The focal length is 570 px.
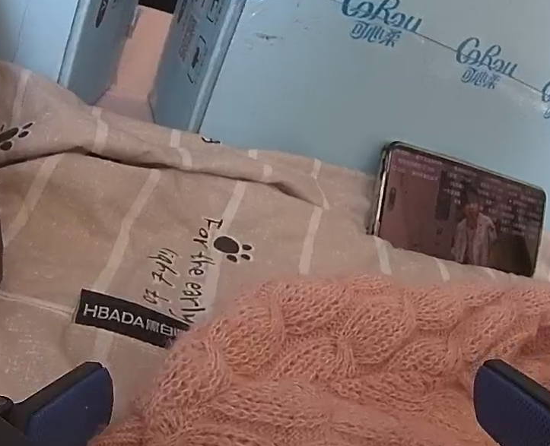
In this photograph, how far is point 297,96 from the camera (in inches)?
12.87

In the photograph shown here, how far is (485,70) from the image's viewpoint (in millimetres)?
352

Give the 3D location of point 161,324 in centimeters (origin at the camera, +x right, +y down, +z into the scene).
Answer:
(-4.2, 3.8, 20.7)

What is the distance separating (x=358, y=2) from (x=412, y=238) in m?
0.15

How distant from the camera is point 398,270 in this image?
0.31 meters

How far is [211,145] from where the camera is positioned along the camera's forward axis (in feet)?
1.03

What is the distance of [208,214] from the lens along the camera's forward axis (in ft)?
0.94

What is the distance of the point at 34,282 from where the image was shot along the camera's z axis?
0.655 ft

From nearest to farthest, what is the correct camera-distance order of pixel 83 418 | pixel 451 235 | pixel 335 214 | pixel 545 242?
pixel 83 418
pixel 335 214
pixel 451 235
pixel 545 242

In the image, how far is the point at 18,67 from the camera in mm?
278

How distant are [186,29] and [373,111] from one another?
0.15 metres

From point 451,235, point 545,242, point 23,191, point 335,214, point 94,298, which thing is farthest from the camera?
point 545,242

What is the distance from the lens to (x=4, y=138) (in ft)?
0.80

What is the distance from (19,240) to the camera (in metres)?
0.22

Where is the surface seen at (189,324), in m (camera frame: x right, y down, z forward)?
(-0.034, 0.040, 0.220)

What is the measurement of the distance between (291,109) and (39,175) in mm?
155

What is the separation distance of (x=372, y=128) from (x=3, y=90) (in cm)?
21.9

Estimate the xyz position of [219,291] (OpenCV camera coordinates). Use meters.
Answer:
(-0.024, 0.030, 0.246)

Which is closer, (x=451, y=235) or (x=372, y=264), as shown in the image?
(x=372, y=264)

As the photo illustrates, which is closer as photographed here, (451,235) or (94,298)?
(94,298)

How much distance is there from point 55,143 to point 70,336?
3.99 inches

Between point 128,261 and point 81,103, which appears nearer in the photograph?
point 128,261

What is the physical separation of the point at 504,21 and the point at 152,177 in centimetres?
24.8
